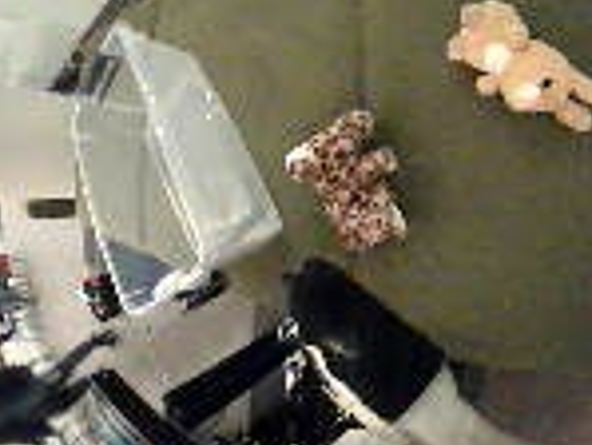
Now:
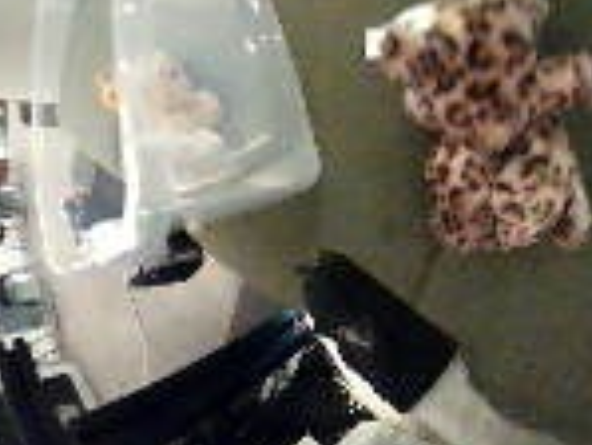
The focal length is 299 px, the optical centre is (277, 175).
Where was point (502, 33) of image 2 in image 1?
[334, 154]
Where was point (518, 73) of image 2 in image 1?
[345, 169]
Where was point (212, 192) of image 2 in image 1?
[228, 244]
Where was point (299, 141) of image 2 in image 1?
[267, 209]
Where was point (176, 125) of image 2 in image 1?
[210, 220]
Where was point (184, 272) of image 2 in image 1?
[219, 290]
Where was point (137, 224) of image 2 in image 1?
[203, 260]
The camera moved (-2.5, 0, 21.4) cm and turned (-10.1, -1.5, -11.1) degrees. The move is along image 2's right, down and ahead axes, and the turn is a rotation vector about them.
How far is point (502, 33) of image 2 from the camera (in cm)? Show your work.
In image 1: (334, 154)
Lens distortion: too large to triangulate
Depth: about 11.2 cm
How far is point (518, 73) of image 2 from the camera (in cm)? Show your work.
In image 1: (345, 169)
Lens distortion: too large to triangulate
Depth: about 11.4 cm
